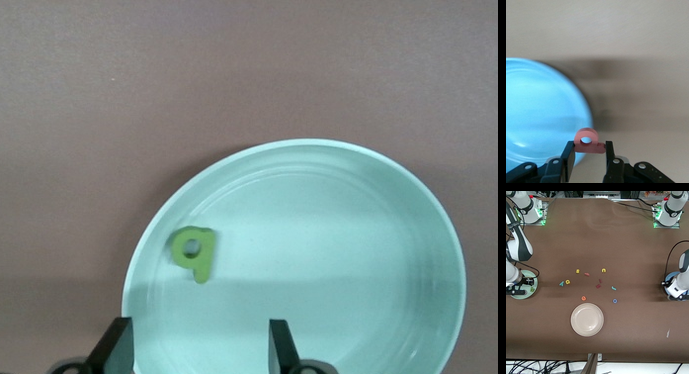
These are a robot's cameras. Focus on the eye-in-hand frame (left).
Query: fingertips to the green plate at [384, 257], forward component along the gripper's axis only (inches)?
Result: 2.9 inches
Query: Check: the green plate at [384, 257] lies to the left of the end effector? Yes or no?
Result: no
